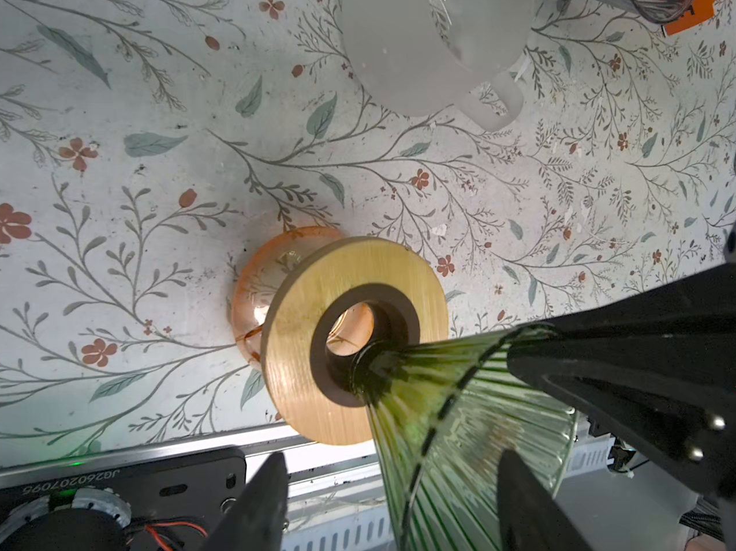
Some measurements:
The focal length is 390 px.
1. Does pixel 124,65 lie farther from the camera than pixel 721,441? Return JSON.
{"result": true}
2. Is pixel 526,63 at less than 40cm from the camera? Return JSON.
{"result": true}
3. Which has more distance from the camera: pixel 264,490 or pixel 126,530? Return JSON.
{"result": "pixel 126,530"}
